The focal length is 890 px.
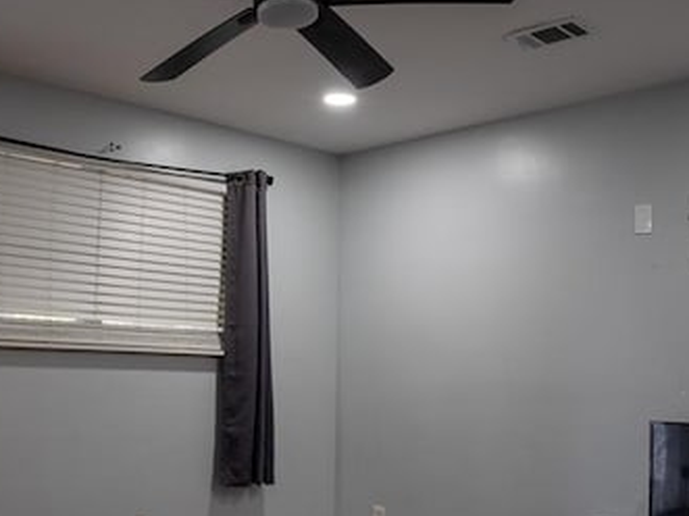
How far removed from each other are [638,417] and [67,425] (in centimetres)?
259

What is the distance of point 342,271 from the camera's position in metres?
5.34

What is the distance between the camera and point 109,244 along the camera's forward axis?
170 inches

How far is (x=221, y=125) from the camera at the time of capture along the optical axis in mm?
4816

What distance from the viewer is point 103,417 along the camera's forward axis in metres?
4.19

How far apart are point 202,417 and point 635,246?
7.46 feet

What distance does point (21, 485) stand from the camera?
388 centimetres

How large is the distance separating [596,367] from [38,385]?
257cm

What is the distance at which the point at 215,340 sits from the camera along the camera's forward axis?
4.66 metres

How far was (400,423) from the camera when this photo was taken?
193 inches

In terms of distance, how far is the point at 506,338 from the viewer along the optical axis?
4.51 meters

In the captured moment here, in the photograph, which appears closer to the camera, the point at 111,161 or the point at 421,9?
the point at 421,9

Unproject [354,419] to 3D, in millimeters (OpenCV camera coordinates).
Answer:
(58, 938, 5144)

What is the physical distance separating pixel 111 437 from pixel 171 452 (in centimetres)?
35

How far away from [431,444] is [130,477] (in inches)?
62.7

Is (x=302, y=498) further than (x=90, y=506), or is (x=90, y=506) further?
(x=302, y=498)

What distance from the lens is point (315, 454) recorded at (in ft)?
16.7

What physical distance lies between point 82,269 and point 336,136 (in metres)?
1.62

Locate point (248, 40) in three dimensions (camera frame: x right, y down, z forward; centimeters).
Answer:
(-38, -86, 356)

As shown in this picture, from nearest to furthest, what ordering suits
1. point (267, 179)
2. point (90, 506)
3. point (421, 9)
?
point (421, 9) → point (90, 506) → point (267, 179)

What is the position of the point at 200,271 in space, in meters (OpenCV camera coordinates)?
(-0.76, 0.07, 4.65)

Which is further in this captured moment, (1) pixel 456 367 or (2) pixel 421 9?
(1) pixel 456 367

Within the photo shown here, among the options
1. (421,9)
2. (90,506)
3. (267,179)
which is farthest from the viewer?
(267,179)
